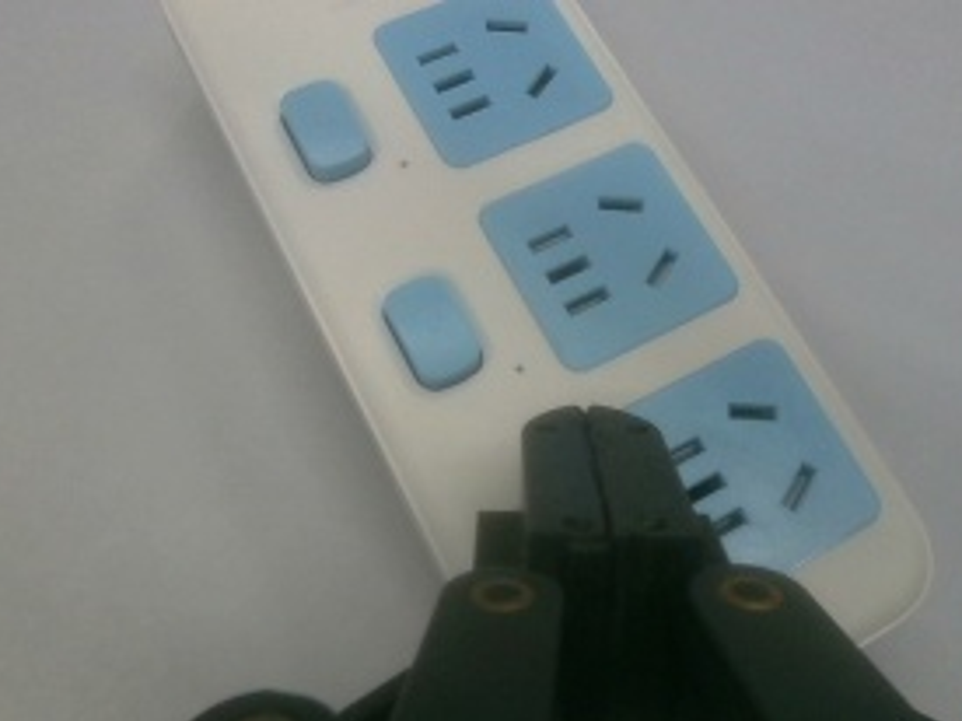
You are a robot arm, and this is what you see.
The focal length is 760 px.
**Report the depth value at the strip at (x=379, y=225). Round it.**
approximately 5 inches

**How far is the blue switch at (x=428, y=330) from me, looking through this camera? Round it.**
approximately 5 inches

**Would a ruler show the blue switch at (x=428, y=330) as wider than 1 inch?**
no

